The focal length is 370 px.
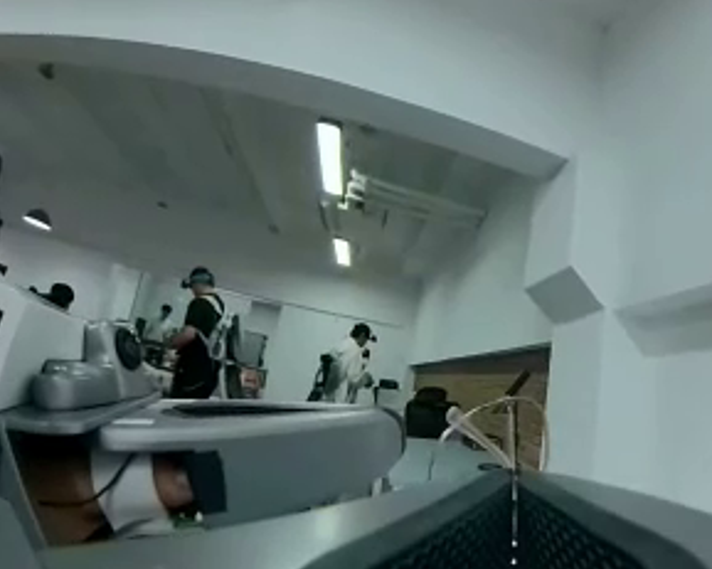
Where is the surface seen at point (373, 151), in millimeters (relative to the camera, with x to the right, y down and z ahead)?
(120, -1328, 3781)

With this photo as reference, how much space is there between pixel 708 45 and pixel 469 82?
3.059ft

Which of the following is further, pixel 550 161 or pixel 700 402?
pixel 550 161

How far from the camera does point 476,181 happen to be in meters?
3.50

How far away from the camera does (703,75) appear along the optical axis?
0.74 m

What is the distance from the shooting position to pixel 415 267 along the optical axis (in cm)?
611.1

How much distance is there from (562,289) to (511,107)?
2.631ft

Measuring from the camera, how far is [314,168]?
4606 millimetres

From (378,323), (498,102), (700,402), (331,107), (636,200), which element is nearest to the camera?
(700,402)

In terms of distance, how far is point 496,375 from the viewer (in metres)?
2.79

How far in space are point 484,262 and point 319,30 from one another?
236.6 centimetres

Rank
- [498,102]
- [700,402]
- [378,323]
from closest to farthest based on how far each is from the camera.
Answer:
1. [700,402]
2. [498,102]
3. [378,323]

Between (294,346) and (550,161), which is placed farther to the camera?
(294,346)

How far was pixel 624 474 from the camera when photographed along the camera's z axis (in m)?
0.94

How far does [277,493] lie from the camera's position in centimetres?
11.7

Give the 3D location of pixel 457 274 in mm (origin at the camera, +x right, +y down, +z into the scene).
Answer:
(1141, -120, 4255)

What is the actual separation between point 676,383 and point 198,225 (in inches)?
274.28

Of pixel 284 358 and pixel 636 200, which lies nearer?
pixel 636 200

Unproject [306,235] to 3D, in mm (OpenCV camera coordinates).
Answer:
(-818, -801, 6515)

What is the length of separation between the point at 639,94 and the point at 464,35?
0.82 m

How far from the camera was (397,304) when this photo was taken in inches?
244.45

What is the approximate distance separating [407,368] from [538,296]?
4.58 metres

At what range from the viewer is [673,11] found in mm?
932
